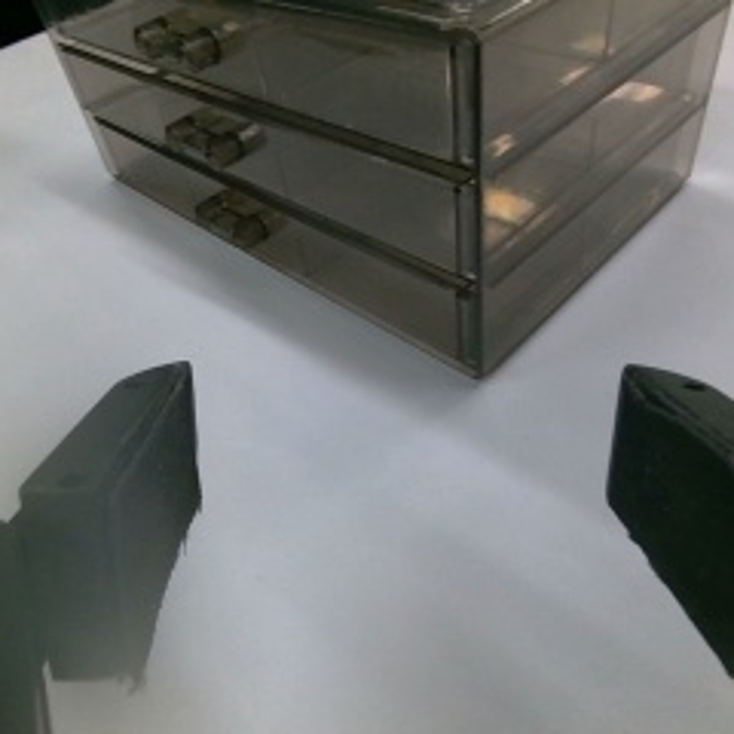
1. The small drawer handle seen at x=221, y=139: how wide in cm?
about 1.7 centimetres
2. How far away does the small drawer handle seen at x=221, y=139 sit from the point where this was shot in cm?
about 22.7 centimetres
